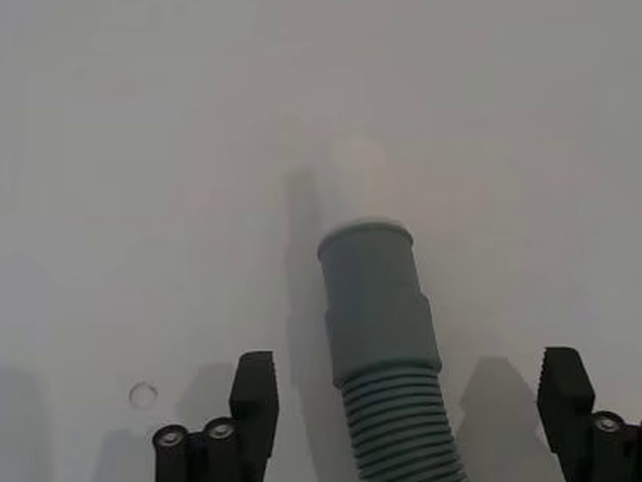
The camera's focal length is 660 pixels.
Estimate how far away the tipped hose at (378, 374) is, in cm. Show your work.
Physical size ≈ 2.6 cm
Edge pixels: (335, 385), (439, 359)
Size in pixels = √((439 − 335)² + (385 − 359)²) = 107 px
Depth = focal length × physical size ÷ size in pixels = 660 × 2.6 ÷ 107 = 16.0 cm
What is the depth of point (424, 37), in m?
0.221
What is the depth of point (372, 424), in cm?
15.5
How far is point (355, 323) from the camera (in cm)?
15.8
